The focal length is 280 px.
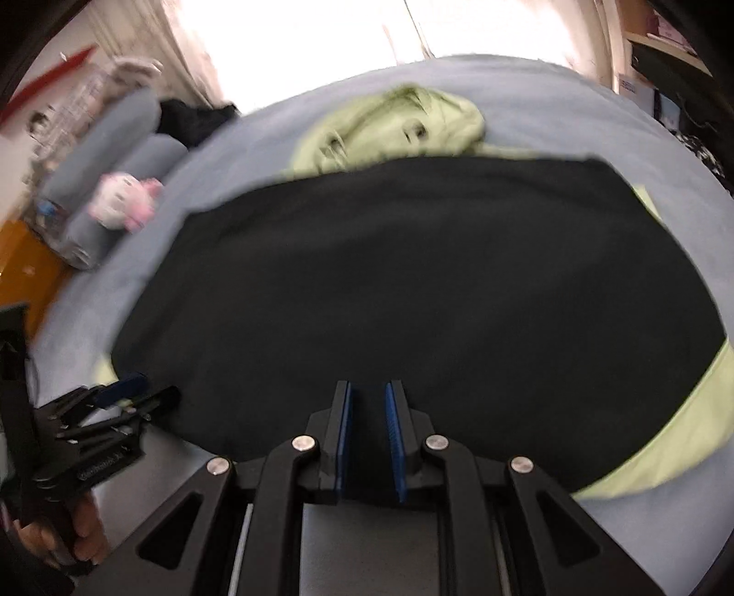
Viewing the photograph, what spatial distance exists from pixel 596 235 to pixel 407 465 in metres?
0.194

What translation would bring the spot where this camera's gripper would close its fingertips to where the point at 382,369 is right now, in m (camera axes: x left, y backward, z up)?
(-0.006, -0.012, 0.009)

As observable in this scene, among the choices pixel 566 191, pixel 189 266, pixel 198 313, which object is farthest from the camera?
pixel 189 266

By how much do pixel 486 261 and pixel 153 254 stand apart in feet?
1.709

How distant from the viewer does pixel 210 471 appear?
2.37 inches

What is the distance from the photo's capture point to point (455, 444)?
75 mm

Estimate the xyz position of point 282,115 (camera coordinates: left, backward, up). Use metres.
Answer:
(0.247, -0.631, 0.574)

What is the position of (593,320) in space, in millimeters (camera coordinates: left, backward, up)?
(-125, -119, -3)

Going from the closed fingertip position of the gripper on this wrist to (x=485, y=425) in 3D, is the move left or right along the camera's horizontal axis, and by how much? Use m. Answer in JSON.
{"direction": "right", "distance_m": 0.051}

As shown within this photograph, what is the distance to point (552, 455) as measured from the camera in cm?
9.4

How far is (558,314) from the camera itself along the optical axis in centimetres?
12.7

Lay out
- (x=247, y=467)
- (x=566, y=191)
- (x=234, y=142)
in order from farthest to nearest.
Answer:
(x=234, y=142) → (x=566, y=191) → (x=247, y=467)

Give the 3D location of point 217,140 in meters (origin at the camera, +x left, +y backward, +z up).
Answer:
(0.544, -0.760, 0.630)

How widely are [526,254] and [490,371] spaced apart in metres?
0.081

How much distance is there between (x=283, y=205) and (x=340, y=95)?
1.868 ft

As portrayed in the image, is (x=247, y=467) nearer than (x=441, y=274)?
Yes

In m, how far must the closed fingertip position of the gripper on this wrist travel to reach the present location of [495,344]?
0.066

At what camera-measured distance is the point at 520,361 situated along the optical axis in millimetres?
121

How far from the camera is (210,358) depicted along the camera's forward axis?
0.185 meters

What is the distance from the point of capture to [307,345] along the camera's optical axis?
0.163 m

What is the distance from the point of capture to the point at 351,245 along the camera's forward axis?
0.194 meters

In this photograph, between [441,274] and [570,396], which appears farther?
[441,274]

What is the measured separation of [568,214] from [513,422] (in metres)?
0.160

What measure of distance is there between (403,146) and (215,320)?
26.4cm

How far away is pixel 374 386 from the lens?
137mm

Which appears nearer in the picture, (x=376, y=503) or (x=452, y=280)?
(x=376, y=503)

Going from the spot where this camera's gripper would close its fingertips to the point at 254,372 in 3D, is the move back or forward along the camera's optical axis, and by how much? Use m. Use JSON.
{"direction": "forward", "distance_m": 0.036}
